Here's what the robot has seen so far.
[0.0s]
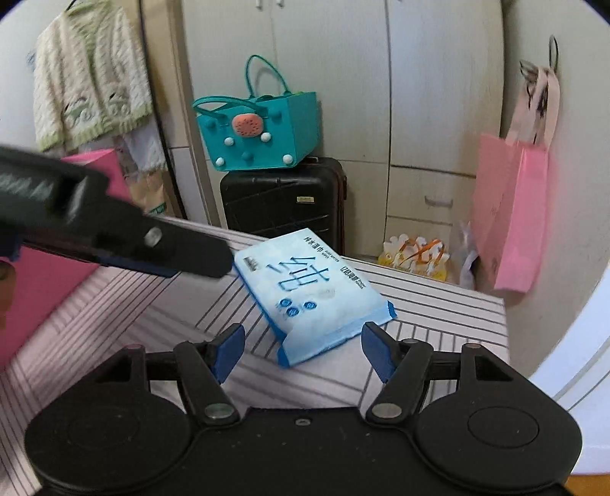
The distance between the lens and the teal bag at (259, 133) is 72.0 cm.
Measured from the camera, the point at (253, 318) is 21.6 cm away.
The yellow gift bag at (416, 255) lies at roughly 93.4 cm from the camera.
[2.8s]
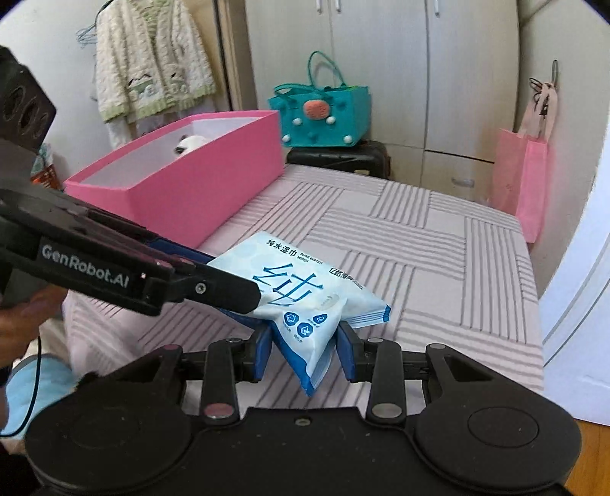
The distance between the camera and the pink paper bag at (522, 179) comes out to 52.0 cm.
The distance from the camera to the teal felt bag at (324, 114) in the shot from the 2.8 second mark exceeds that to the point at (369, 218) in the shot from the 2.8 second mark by 47.9 cm.
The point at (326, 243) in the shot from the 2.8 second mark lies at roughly 33.5 cm from the camera.
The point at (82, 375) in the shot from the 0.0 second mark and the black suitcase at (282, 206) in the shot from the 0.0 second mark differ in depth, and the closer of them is the point at (82, 375) in the shot from the 0.0 second mark.
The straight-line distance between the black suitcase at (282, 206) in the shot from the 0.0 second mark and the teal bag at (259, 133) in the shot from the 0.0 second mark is 22.5 cm.
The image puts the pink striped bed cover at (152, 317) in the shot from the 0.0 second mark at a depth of 21.3 cm.
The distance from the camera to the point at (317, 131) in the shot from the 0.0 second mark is 84.6 cm.
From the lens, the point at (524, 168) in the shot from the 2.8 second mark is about 50.6 cm away.
